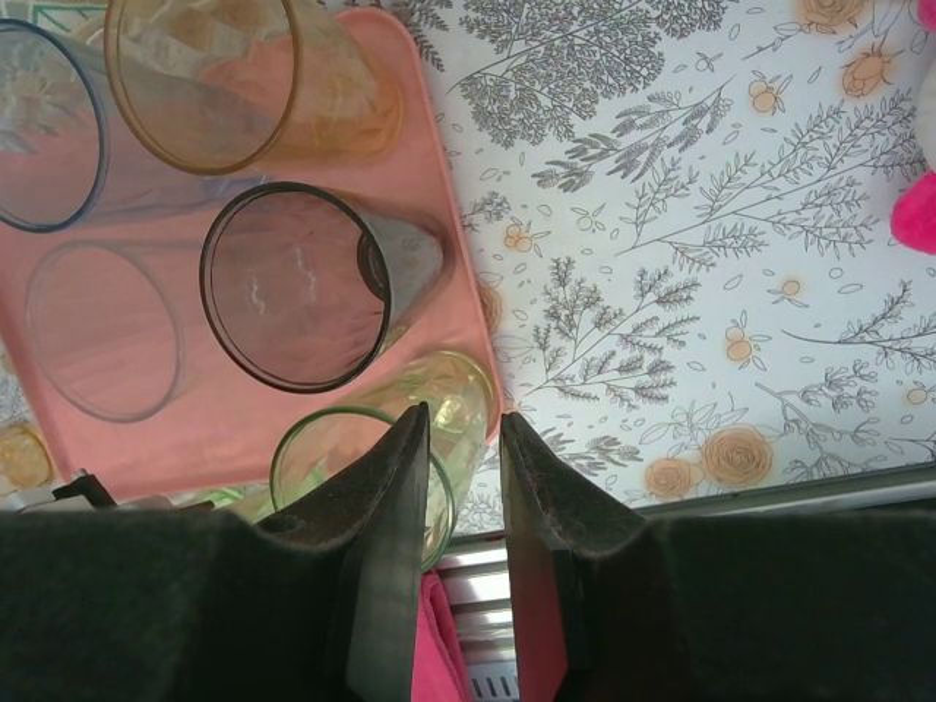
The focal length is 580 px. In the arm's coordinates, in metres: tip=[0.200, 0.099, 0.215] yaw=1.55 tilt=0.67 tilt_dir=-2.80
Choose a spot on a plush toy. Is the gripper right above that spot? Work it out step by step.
Plush toy: pixel (914, 211)
Spot straight below the gripper: (563, 300)
Error right in the image: about 0.162 m
Error up in the image: about 0.053 m
Image right, in the arm's axes = (cos(yaw), sin(yaw)) = (cos(1.55), sin(1.55)) = (0.021, 1.000)
Image up, in the arm's axes = (-sin(yaw), cos(yaw)) = (-1.000, 0.021)
Move = error right * image right + error up * image up = 0.162 * (0.021, 1.000) + 0.053 * (-1.000, 0.021) = (-0.050, 0.163) m
New position = tip + move = (0.200, 0.099) + (-0.050, 0.163) = (0.150, 0.262) m
Distance to move = sqrt((-0.050)^2 + 0.163^2) = 0.170 m
Lined up (within 0.02 m)? 0.170 >= 0.02, so no
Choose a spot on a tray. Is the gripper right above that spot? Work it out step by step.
Tray: pixel (215, 432)
Spot straight below the gripper: (563, 300)
Error right in the image: about -0.251 m
Error up in the image: about -0.108 m
Image right, in the arm's axes = (cos(yaw), sin(yaw)) = (cos(1.55), sin(1.55)) = (0.021, 1.000)
Image up, in the arm's axes = (-sin(yaw), cos(yaw)) = (-1.000, 0.021)
Move = error right * image right + error up * image up = -0.251 * (0.021, 1.000) + (-0.108) * (-1.000, 0.021) = (0.103, -0.253) m
New position = tip + move = (0.200, 0.099) + (0.103, -0.253) = (0.303, -0.154) m
Distance to move = sqrt(0.103^2 + (-0.253)^2) = 0.273 m
Lined up (within 0.02 m)? 0.273 >= 0.02, so no
